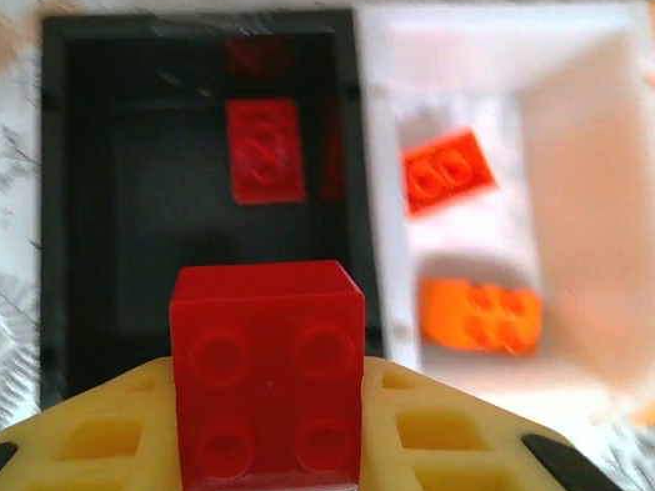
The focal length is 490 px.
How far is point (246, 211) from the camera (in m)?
0.248
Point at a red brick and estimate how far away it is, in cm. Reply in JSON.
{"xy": [269, 369], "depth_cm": 8.2}
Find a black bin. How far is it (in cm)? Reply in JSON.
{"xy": [143, 206], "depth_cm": 24.6}
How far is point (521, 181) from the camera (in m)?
0.262
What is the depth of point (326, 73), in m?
0.194
